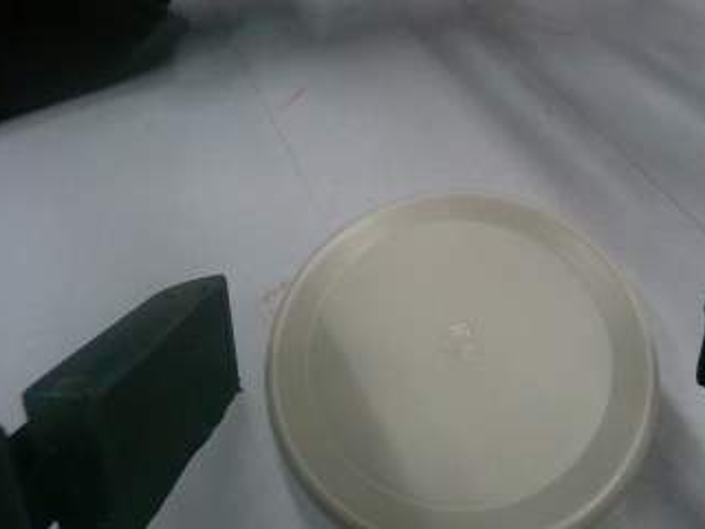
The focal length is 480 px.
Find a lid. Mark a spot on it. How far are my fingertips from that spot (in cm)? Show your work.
Where the fingertips would meet: at (460, 292), depth ≈ 11.2 cm
Lid: at (463, 364), depth ≈ 11.8 cm
Ahead = object depth - fingertip depth = 11.8 - 11.2 = 0.6 cm
Right of the fingertips ≈ 0.1 cm
Down from the fingertips ≈ 1.8 cm
Straight-line distance = √(ahead² + right² + down²) = √(0.6² + 0.1² + 1.8²) = 1.9 cm
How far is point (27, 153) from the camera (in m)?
0.169
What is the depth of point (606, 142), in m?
0.153
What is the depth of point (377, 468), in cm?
10.7
